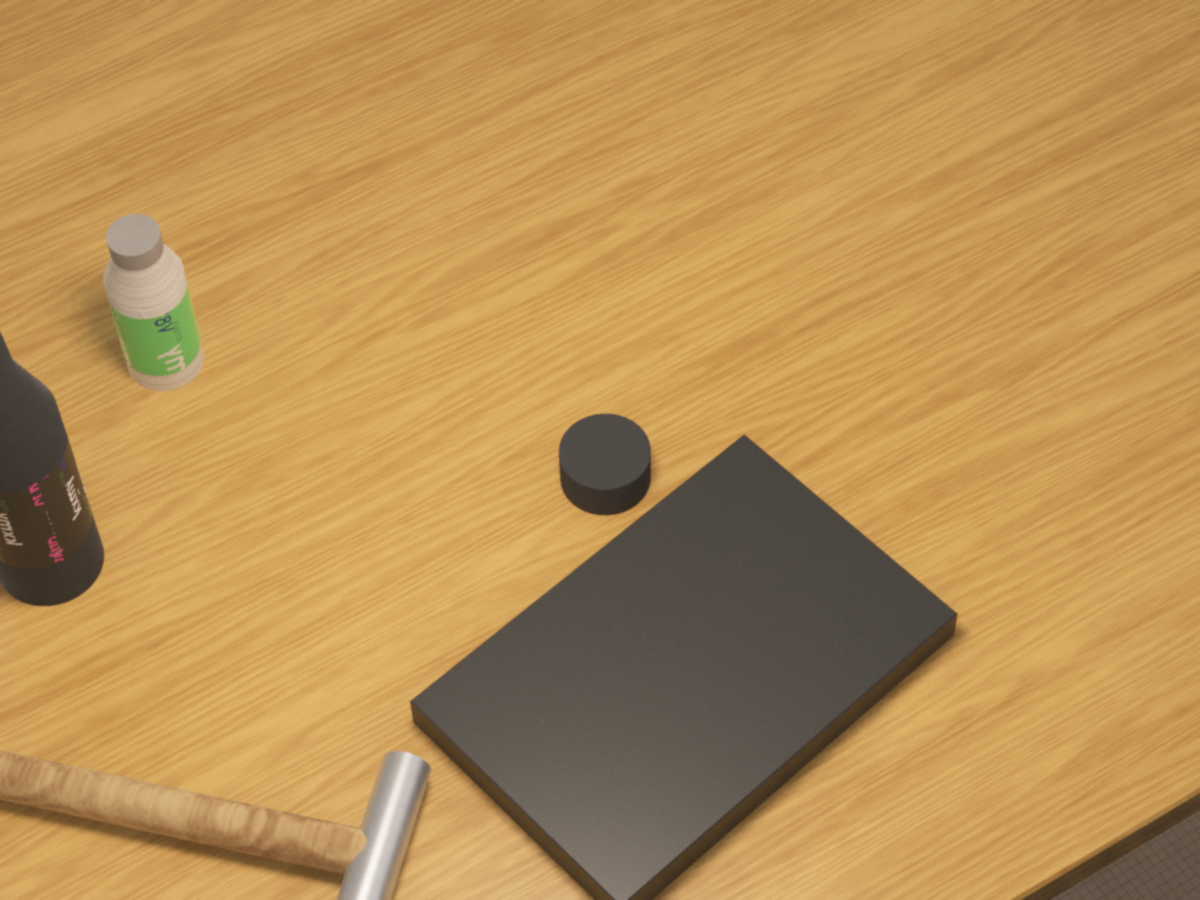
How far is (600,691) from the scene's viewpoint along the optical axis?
4.599 feet

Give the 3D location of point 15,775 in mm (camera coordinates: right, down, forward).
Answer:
(-305, 170, 1380)

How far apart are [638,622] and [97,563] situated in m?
0.30

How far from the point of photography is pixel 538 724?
139.1 centimetres

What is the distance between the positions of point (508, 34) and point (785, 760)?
56.2 centimetres

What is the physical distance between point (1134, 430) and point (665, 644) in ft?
1.03

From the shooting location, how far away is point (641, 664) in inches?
55.54

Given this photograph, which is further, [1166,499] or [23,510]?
[1166,499]

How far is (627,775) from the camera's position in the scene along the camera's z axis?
137.3 cm

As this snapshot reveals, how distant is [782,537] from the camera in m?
1.45

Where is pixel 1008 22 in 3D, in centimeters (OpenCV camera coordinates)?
(26.3, -27.5, 170.2)

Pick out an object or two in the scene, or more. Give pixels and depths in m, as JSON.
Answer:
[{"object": "bottle", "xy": [151, 305], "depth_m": 1.483}, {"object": "cap", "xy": [605, 464], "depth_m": 1.481}]

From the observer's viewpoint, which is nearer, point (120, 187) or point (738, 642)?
point (738, 642)

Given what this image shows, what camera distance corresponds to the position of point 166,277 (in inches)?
58.30

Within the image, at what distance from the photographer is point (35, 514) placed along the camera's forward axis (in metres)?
1.39

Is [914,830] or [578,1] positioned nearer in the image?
[914,830]

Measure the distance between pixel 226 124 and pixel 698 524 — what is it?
432mm

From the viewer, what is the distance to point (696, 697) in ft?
4.59
